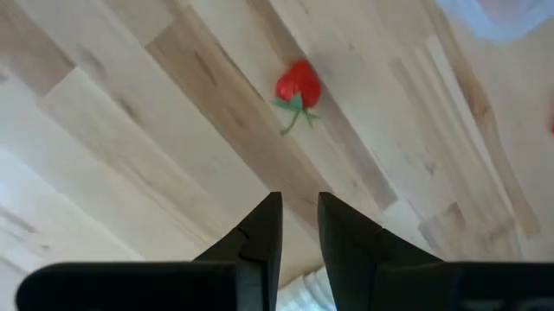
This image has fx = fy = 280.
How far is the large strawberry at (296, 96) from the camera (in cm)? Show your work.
True span ≈ 3.6 cm
Edges: (274, 101), (320, 91)
Apparent span = √((320 − 274)² + (101 − 91)²) = 47 px
Distance from the camera = focal length × true span / apparent span = 280 × 3.6 / 47 = 21.4 cm
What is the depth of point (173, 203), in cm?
24.3
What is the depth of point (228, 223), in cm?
25.5
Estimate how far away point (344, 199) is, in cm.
25.4
